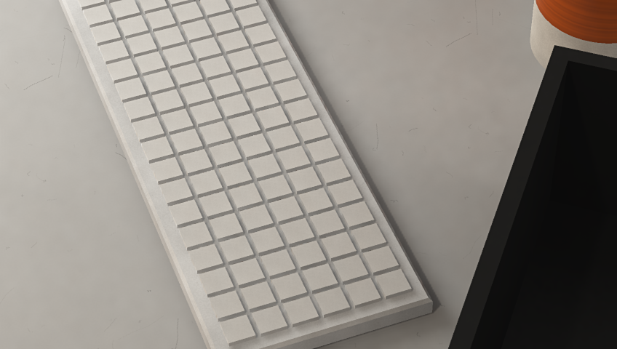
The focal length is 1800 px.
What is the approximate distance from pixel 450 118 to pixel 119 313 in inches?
10.08

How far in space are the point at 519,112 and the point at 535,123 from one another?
177 mm

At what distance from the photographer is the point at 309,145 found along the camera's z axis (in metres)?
1.113

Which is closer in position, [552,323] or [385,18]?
[552,323]

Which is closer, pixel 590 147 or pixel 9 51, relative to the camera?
pixel 590 147

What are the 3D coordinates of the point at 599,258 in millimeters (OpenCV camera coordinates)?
(172, 50, 1067)

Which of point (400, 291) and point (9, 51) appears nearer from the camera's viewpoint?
point (400, 291)

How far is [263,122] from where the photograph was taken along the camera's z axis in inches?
44.37

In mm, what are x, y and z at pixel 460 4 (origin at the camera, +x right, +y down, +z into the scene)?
(104, -116, 1227)

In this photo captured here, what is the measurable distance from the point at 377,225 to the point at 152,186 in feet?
0.460

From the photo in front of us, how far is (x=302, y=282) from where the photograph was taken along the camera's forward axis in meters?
1.037

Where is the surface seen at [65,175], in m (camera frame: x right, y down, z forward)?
(-0.151, 0.001, 1.120)

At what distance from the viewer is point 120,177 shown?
111.9 centimetres

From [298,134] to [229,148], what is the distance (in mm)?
45

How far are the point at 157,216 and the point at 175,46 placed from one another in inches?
5.86

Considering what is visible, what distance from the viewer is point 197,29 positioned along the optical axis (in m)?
1.187

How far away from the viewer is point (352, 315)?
1024mm

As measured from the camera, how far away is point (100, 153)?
113.3cm

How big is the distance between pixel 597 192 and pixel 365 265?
150 millimetres

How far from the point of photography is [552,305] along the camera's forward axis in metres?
1.043

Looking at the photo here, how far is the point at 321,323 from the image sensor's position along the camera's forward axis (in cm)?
102.0
